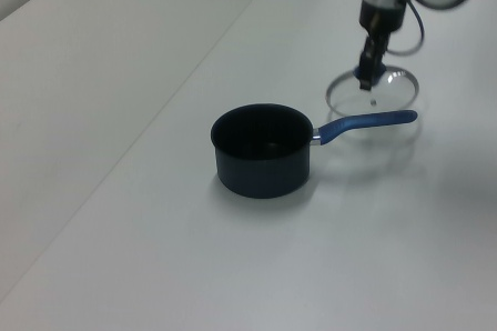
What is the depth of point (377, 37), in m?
1.136
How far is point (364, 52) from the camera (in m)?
1.132
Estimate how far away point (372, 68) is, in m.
1.148
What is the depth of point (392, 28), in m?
1.125
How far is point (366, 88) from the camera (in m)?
1.207
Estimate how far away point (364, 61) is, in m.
1.144
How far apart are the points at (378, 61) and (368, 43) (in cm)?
4.4
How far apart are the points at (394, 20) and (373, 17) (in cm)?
3.5
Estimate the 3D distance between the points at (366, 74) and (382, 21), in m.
0.099
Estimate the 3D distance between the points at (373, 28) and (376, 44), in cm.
3.0
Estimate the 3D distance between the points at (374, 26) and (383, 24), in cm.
1.5
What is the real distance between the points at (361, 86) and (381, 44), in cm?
8.9
